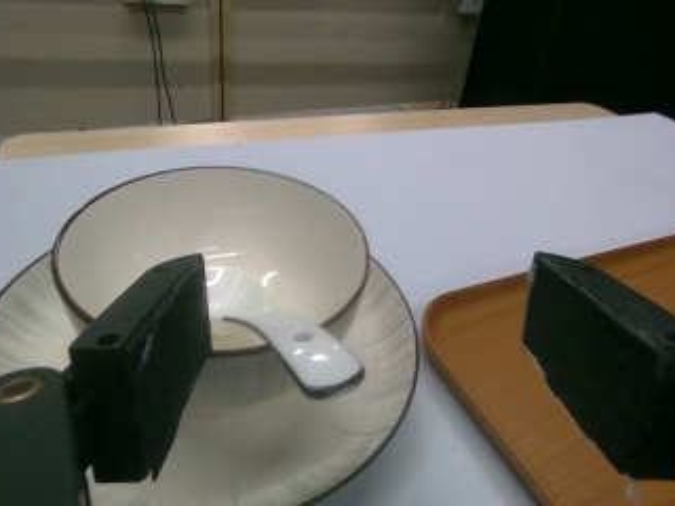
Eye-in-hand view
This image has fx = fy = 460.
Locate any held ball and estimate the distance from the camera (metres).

No held ball in this image

